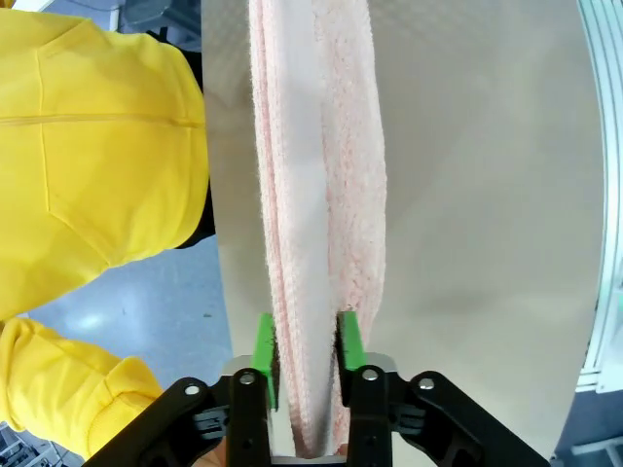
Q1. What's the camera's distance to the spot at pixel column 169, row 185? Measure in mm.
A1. Roughly 491 millimeters.

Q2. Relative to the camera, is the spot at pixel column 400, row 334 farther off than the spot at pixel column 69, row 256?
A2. Yes.

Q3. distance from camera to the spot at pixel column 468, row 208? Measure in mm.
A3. Roughly 438 millimeters.

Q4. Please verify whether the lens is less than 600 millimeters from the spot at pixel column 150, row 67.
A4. Yes.

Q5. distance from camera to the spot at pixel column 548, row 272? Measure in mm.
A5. Roughly 419 millimeters.

